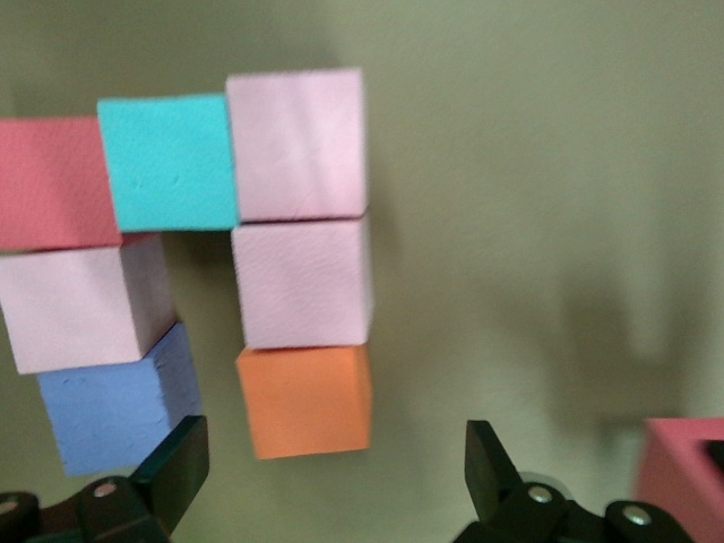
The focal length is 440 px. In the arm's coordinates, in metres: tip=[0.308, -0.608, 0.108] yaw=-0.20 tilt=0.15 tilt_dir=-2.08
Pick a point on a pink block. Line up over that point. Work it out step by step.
Pink block: pixel (298, 123)
Going straight down, the gripper lands at: (349, 377)
Error right in the picture ≈ -0.019 m
Error up in the picture ≈ 0.120 m
Picture right, in the arm's axes = (cos(yaw), sin(yaw)) = (cos(-0.20), sin(-0.20)) = (0.980, -0.199)
Picture up, in the arm's axes = (-sin(yaw), cos(yaw)) = (0.199, 0.980)
Move = error right × picture right + error up × picture up = -0.019 × (0.980, -0.199) + 0.120 × (0.199, 0.980) = (0.005, 0.121) m
Target = tip + move = (0.308, -0.608) + (0.005, 0.121) = (0.313, -0.487) m
Distance to move = √(0.005² + 0.121²) = 0.121 m
Lined up already (within 0.02 m)? 0.121 ≥ 0.02, so no
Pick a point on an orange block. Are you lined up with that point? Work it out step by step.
Orange block: pixel (308, 396)
Going straight down, the gripper lands at: (349, 377)
Error right in the picture ≈ -0.021 m
Error up in the picture ≈ -0.010 m
Picture right, in the arm's axes = (cos(yaw), sin(yaw)) = (cos(-0.20), sin(-0.20)) = (0.980, -0.199)
Picture up, in the arm's axes = (-sin(yaw), cos(yaw)) = (0.199, 0.980)
Move = error right × picture right + error up × picture up = -0.021 × (0.980, -0.199) + (-0.010) × (0.199, 0.980) = (-0.023, -0.006) m
Target = tip + move = (0.308, -0.608) + (-0.023, -0.006) = (0.285, -0.614) m
Distance to move = √((-0.023)² + (-0.006)²) = 0.024 m
Lined up (within 0.02 m)? 0.024 ≥ 0.02, so no
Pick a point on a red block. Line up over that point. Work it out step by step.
Red block: pixel (57, 204)
Going straight down, the gripper lands at: (349, 377)
Error right in the picture ≈ -0.136 m
Error up in the picture ≈ 0.088 m
Picture right, in the arm's axes = (cos(yaw), sin(yaw)) = (cos(-0.20), sin(-0.20)) = (0.980, -0.199)
Picture up, in the arm's axes = (-sin(yaw), cos(yaw)) = (0.199, 0.980)
Move = error right × picture right + error up × picture up = -0.136 × (0.980, -0.199) + 0.088 × (0.199, 0.980) = (-0.116, 0.113) m
Target = tip + move = (0.308, -0.608) + (-0.116, 0.113) = (0.192, -0.495) m
Distance to move = √((-0.116)² + 0.113²) = 0.162 m
Lined up already (within 0.02 m)? 0.162 ≥ 0.02, so no
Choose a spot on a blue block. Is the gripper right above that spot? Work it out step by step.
Blue block: pixel (114, 412)
Going straight down, the gripper lands at: (349, 377)
Error right in the picture ≈ -0.124 m
Error up in the picture ≈ -0.020 m
Picture right, in the arm's axes = (cos(yaw), sin(yaw)) = (cos(-0.20), sin(-0.20)) = (0.980, -0.199)
Picture up, in the arm's axes = (-sin(yaw), cos(yaw)) = (0.199, 0.980)
Move = error right × picture right + error up × picture up = -0.124 × (0.980, -0.199) + (-0.020) × (0.199, 0.980) = (-0.126, 0.005) m
Target = tip + move = (0.308, -0.608) + (-0.126, 0.005) = (0.182, -0.603) m
Distance to move = √((-0.126)² + 0.005²) = 0.126 m
Lined up (within 0.02 m)? 0.126 ≥ 0.02, so no
